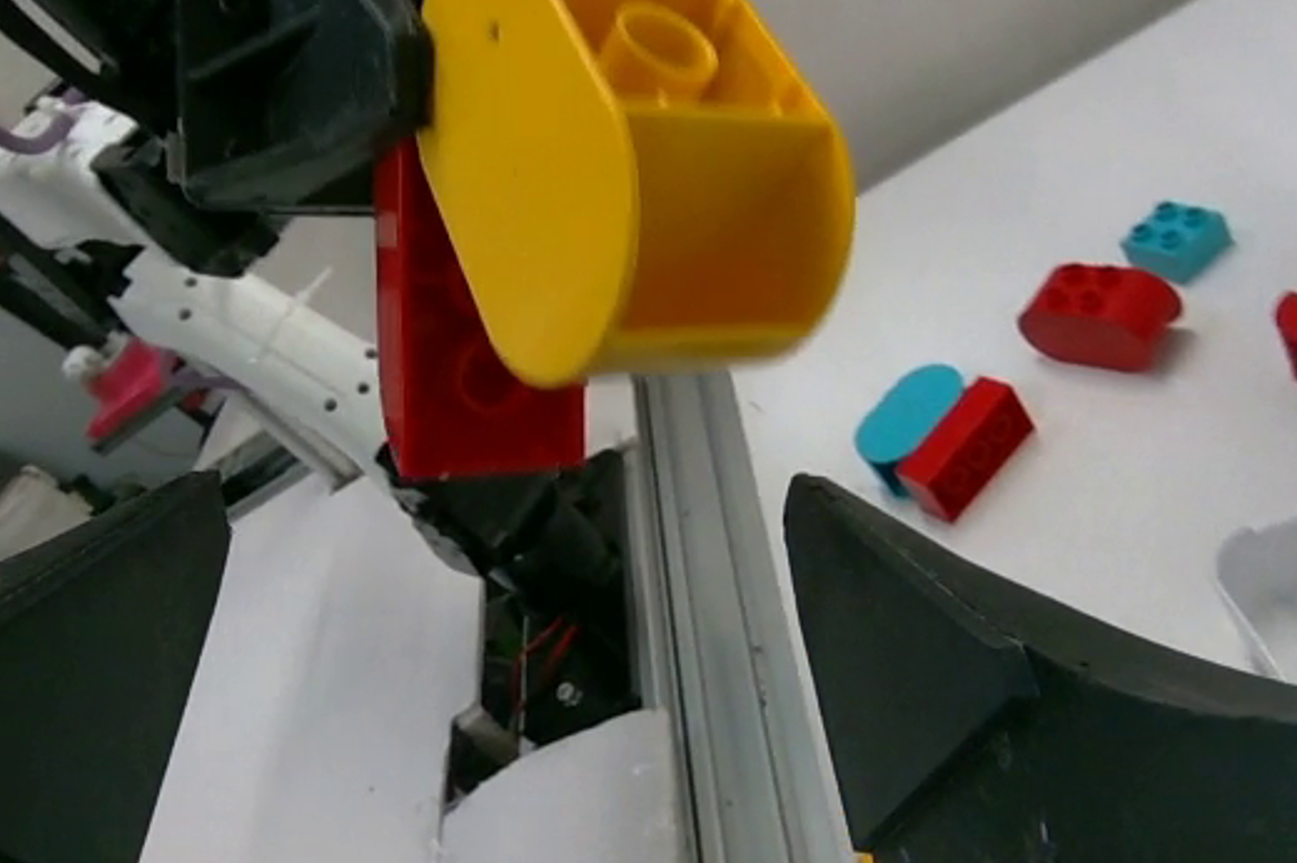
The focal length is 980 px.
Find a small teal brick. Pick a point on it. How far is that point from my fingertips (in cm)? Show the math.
Where the fingertips would meet: pixel (502, 495), depth ≈ 14.9 cm
Small teal brick: pixel (1176, 240), depth ≈ 45.5 cm
Ahead = object depth − fingertip depth = 45.5 − 14.9 = 30.6 cm
Right of the fingertips ≈ 30.4 cm
Down from the fingertips ≈ -8.0 cm
Distance = √(ahead² + right² + down²) = √(30.6² + 30.4² + (-8.0)²) = 43.9 cm
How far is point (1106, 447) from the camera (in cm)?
43.0
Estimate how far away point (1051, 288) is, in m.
0.458
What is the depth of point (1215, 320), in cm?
43.8
